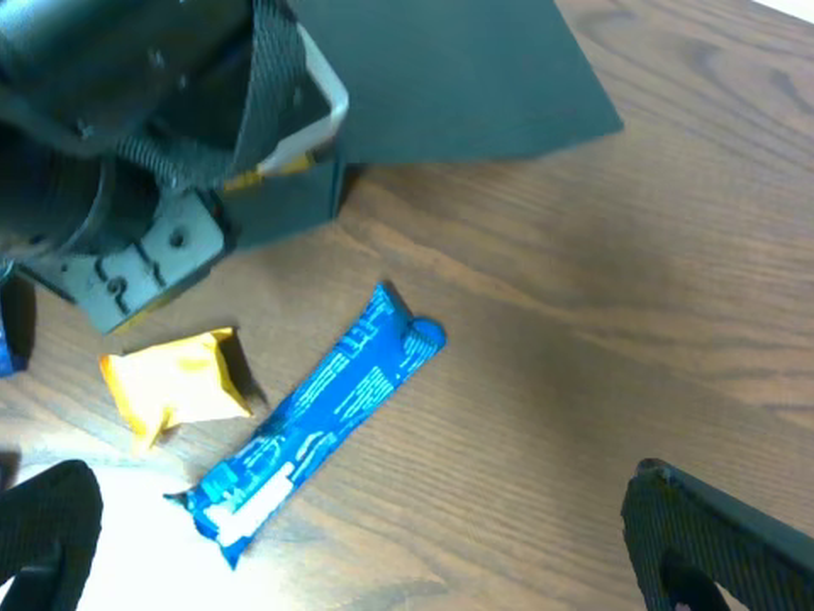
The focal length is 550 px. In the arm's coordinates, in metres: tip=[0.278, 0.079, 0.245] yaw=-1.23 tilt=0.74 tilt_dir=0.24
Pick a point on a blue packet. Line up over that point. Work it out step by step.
Blue packet: pixel (390, 341)
Going straight down, the gripper lands at: (319, 483)
Error right in the image ≈ 0.040 m
Error up in the image ≈ 0.081 m
Image right, in the arm's axes = (cos(yaw), sin(yaw)) = (cos(-1.23), sin(-1.23)) = (0.334, -0.942)
Image up, in the arm's axes = (-sin(yaw), cos(yaw)) = (0.942, 0.334)
Move = error right × image right + error up × image up = 0.040 × (0.334, -0.942) + 0.081 × (0.942, 0.334) = (0.090, -0.011) m
Target = tip + move = (0.278, 0.079) + (0.090, -0.011) = (0.368, 0.068) m
Length of the move = √(0.090² + (-0.011)²) = 0.091 m
Lined up already (within 0.02 m)? 0.091 ≥ 0.02, so no
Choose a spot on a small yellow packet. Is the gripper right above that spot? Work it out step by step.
Small yellow packet: pixel (168, 381)
Going straight down, the gripper lands at: (319, 483)
Error right in the image ≈ -0.090 m
Error up in the image ≈ 0.056 m
Image right, in the arm's axes = (cos(yaw), sin(yaw)) = (cos(-1.23), sin(-1.23)) = (0.334, -0.942)
Image up, in the arm's axes = (-sin(yaw), cos(yaw)) = (0.942, 0.334)
Move = error right × image right + error up × image up = -0.090 × (0.334, -0.942) + 0.056 × (0.942, 0.334) = (0.023, 0.103) m
Target = tip + move = (0.278, 0.079) + (0.023, 0.103) = (0.301, 0.182) m
Length of the move = √(0.023² + 0.103²) = 0.106 m
Lined up (within 0.02 m)? 0.106 ≥ 0.02, so no
